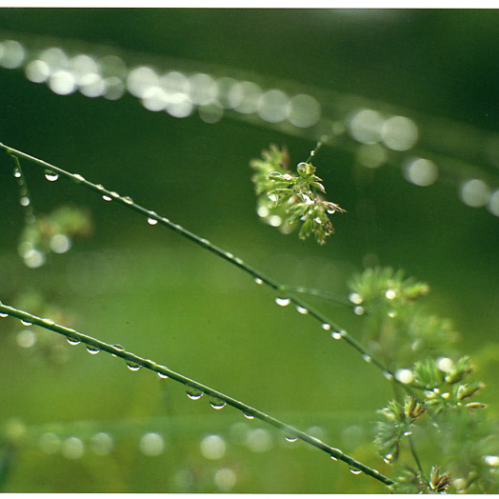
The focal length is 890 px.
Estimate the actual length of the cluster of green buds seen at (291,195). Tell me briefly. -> 23 millimeters end to end.
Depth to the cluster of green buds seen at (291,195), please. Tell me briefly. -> Roughly 197 millimeters.
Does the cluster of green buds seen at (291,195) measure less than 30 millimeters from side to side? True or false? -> True
